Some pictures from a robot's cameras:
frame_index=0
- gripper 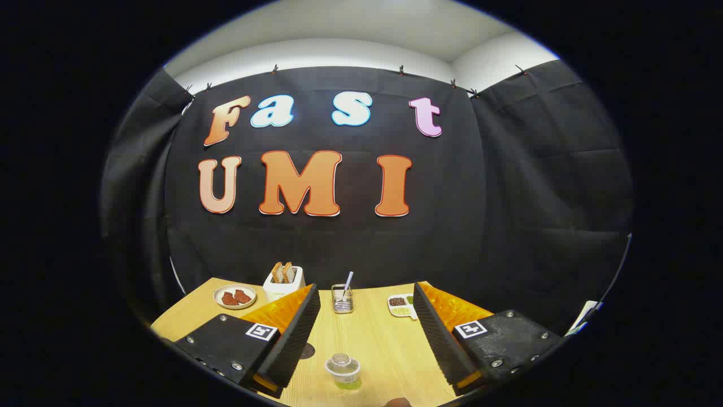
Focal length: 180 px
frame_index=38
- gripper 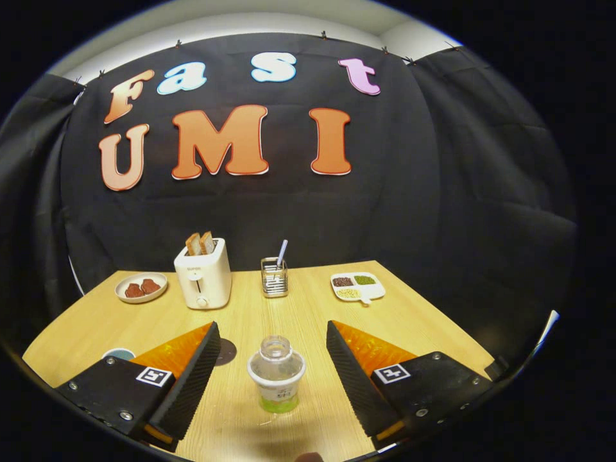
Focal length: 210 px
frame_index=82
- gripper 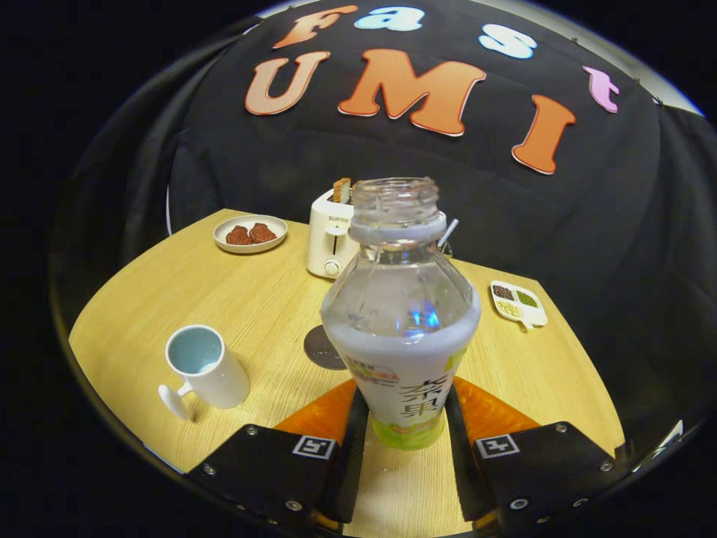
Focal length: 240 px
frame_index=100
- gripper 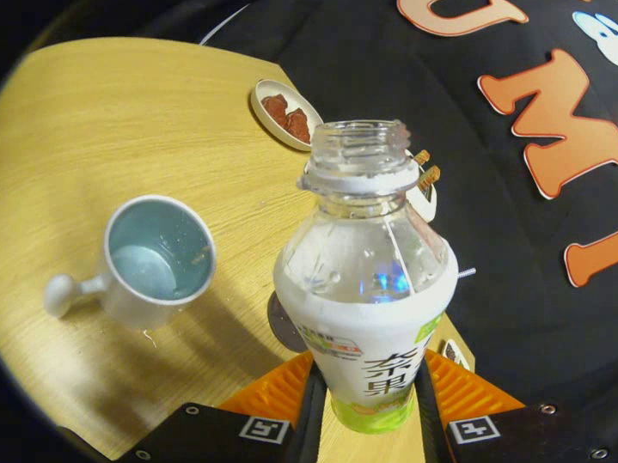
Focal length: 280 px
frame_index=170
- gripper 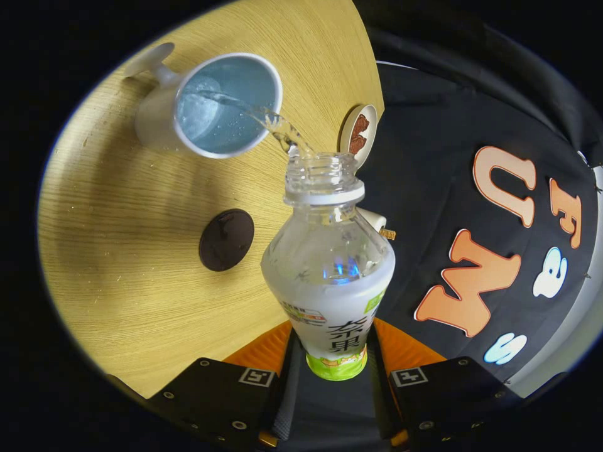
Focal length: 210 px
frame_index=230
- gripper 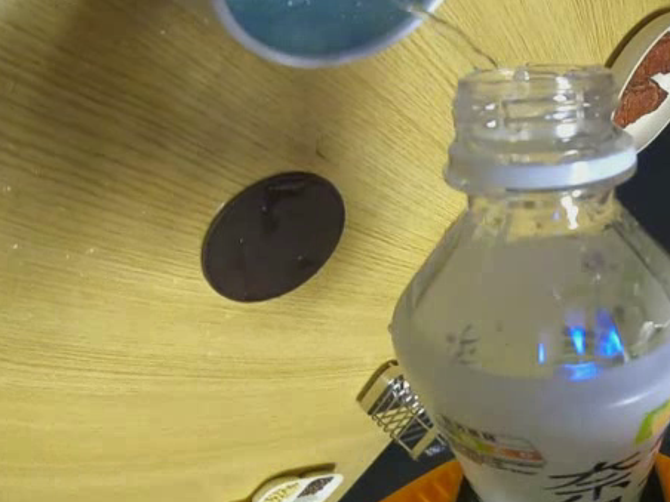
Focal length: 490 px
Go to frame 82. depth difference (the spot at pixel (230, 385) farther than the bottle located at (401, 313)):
140 millimetres
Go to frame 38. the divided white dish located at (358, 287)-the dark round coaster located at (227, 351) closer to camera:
the dark round coaster
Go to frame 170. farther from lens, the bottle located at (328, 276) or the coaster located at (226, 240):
the coaster
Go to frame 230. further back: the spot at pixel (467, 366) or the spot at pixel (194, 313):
the spot at pixel (194, 313)
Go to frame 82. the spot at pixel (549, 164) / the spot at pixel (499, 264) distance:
400 millimetres
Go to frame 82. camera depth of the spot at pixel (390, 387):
83 millimetres
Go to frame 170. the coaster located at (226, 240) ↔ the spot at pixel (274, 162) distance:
170 millimetres
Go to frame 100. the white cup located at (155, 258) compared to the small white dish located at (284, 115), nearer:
the white cup
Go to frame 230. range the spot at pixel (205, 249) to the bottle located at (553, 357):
284 millimetres
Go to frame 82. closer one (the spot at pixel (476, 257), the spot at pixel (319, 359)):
the spot at pixel (319, 359)
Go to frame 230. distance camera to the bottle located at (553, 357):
67 millimetres
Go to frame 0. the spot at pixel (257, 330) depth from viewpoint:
58 millimetres
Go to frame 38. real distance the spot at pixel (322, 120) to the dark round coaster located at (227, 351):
854 millimetres
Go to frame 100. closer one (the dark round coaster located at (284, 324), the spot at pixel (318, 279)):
the spot at pixel (318, 279)
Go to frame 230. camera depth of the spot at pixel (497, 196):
74 millimetres
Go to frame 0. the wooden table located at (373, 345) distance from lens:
391 millimetres
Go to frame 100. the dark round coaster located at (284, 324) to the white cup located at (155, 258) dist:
169 millimetres
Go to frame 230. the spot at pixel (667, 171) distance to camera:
539 millimetres
